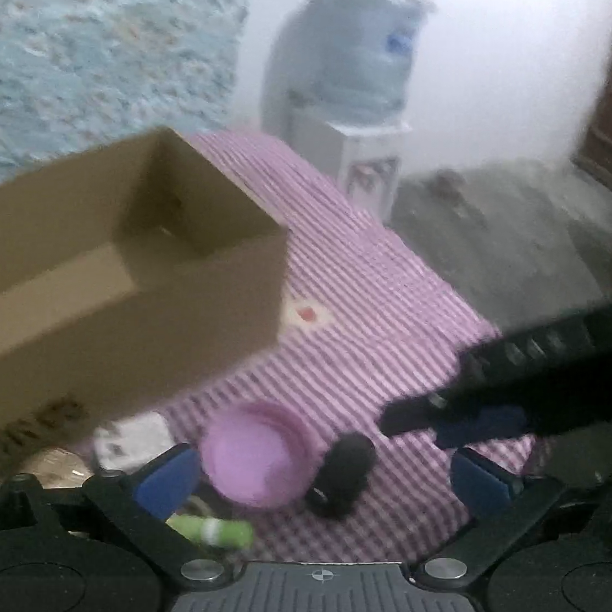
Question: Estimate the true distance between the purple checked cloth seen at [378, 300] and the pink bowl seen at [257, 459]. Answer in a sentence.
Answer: The estimated distance from the pink bowl to the purple checked cloth is 183 mm.

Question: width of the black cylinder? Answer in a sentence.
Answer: To grasp the black cylinder, the gripper must open about 30 mm.

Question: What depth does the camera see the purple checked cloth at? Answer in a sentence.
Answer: The scene depth at the purple checked cloth is 364 mm.

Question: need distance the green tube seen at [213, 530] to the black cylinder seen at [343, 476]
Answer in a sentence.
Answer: The direct distance between the green tube and the black cylinder works out to 83 mm.

